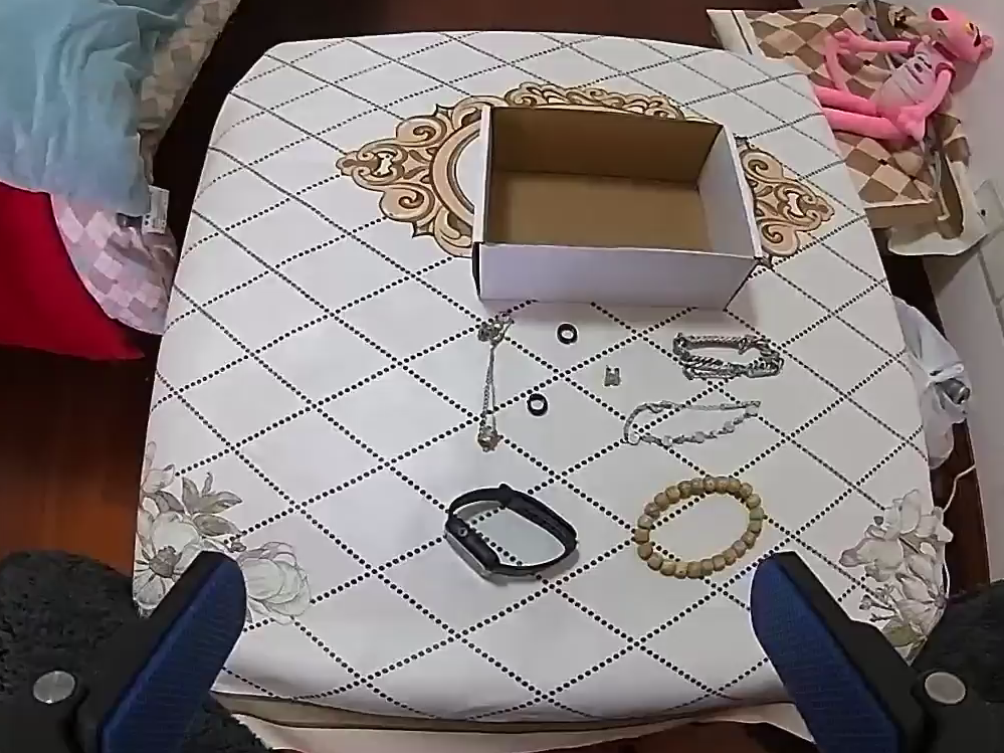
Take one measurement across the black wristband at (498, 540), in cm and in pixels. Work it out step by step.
True size ≈ 5.5 cm
Opposite edges: (473, 566), (539, 501)
Size in pixels = √((539 - 473)² + (566 - 501)²) = 93 px
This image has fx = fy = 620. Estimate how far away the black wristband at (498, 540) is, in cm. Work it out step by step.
Depth = focal length × true size / size in pixels = 620 × 5.5 / 93 = 36.7 cm
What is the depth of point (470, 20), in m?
1.200
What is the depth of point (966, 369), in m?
0.772
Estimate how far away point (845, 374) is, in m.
0.408
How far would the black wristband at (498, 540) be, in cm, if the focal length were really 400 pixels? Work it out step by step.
Depth = focal length × true size / size in pixels = 400 × 5.5 / 93 = 23.7 cm
